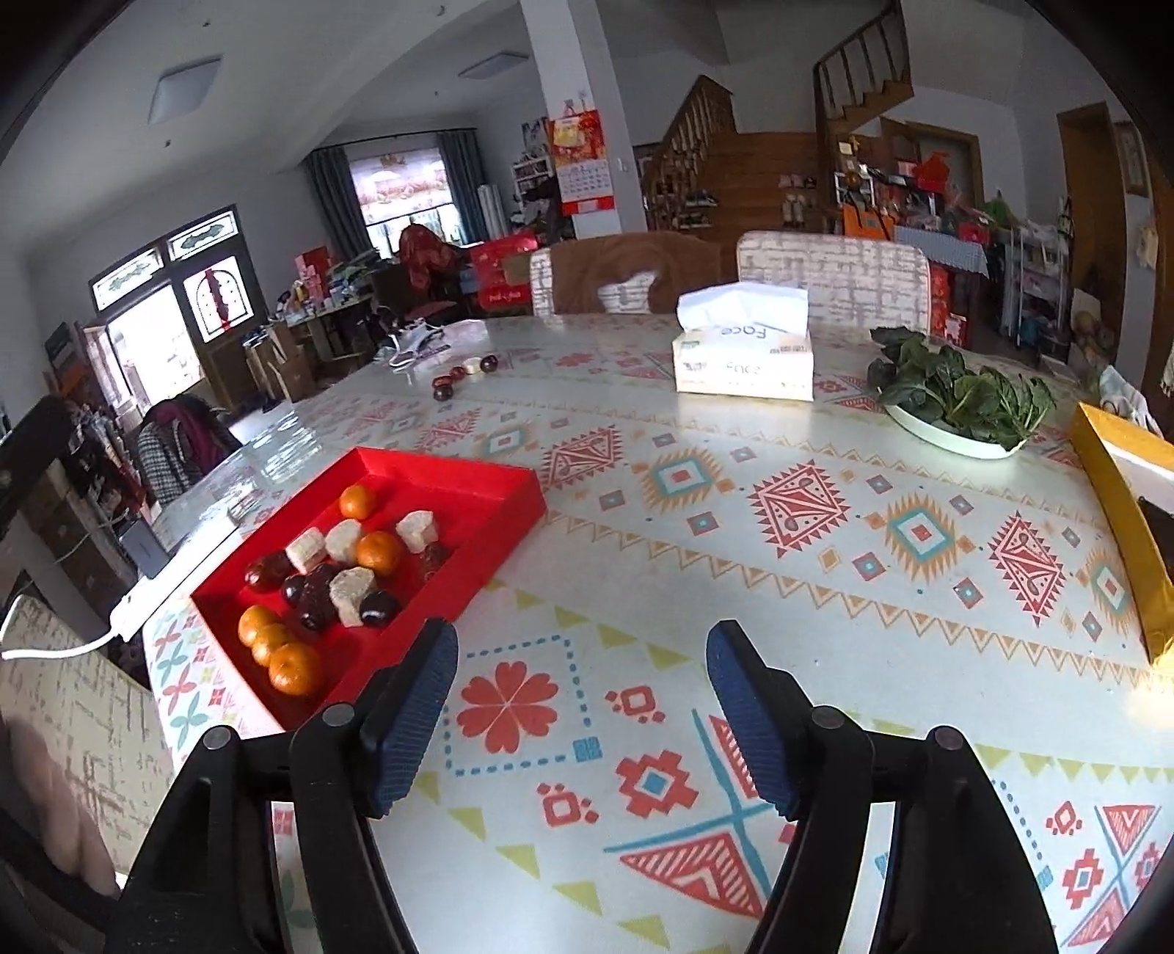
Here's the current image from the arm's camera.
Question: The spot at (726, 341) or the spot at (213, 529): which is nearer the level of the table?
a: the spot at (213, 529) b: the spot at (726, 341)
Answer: a

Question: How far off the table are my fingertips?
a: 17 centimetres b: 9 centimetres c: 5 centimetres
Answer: b

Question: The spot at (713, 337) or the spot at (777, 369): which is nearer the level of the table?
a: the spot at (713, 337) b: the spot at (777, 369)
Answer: b

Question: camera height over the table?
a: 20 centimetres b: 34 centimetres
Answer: a

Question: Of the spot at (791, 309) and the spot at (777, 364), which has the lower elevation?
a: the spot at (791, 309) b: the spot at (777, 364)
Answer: b

